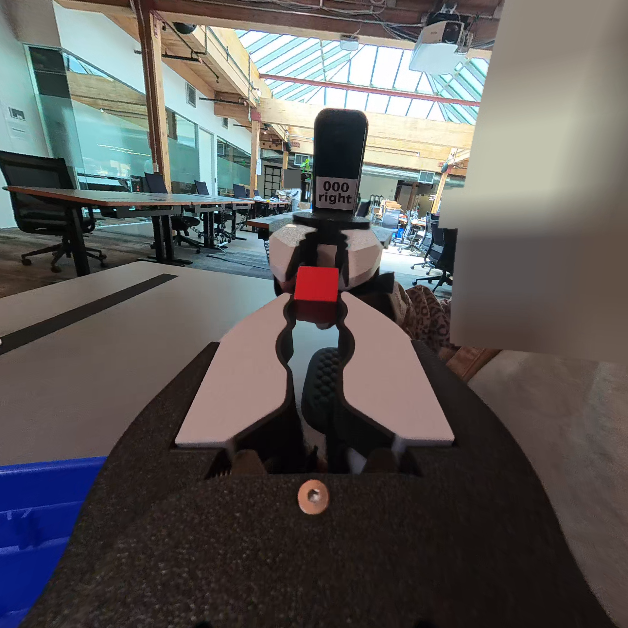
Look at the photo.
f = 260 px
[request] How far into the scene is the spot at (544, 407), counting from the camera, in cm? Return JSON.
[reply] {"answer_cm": 22.7}
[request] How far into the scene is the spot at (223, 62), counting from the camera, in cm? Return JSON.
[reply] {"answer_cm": 476.7}
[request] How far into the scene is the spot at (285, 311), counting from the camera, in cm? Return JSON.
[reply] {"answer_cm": 11.2}
